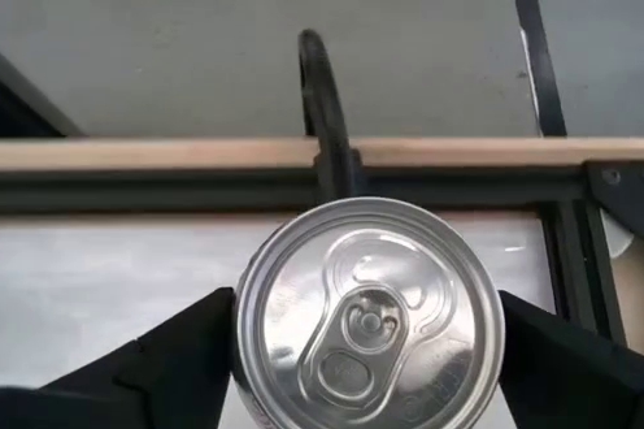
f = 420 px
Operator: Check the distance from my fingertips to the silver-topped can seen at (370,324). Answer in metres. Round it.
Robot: 0.02m
